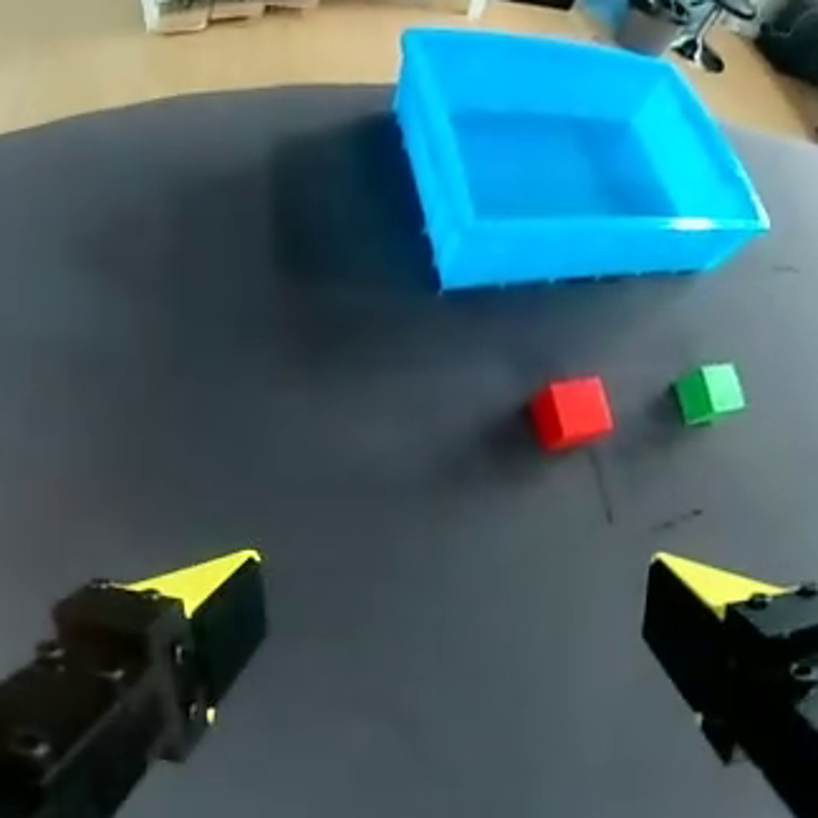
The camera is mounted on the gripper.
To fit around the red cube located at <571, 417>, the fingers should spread 4.1 cm.
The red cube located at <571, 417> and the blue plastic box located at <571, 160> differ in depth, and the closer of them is the red cube.
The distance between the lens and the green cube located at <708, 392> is 29.6 cm.
